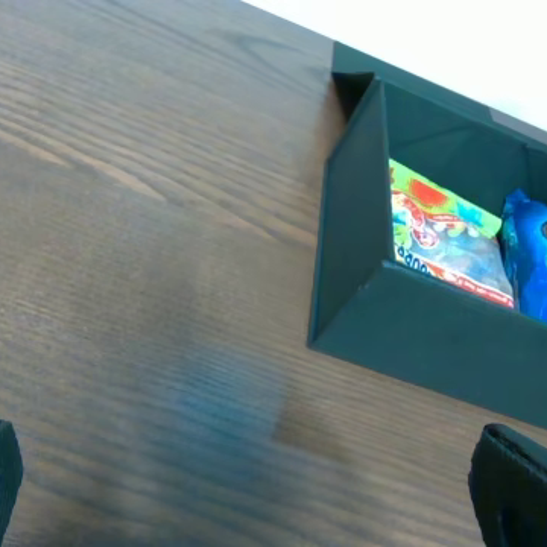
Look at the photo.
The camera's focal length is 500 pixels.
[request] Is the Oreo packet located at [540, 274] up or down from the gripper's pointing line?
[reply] down
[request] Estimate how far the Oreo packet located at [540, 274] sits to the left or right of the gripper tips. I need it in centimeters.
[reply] 19.4 to the right
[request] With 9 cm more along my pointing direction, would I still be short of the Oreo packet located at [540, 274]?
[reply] yes
